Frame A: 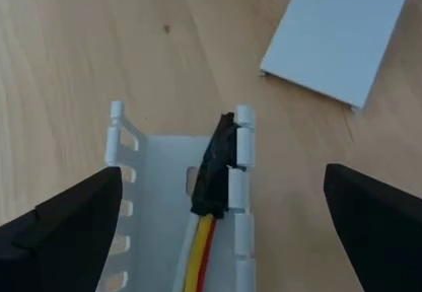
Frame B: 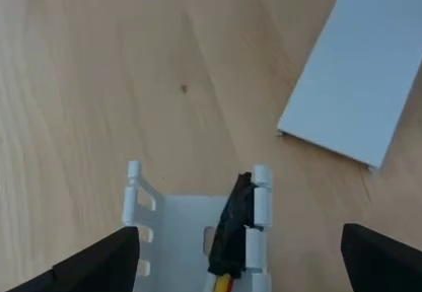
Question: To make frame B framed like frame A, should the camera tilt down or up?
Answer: down

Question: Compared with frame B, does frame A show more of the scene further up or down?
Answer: down

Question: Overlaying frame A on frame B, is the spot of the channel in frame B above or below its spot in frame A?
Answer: below

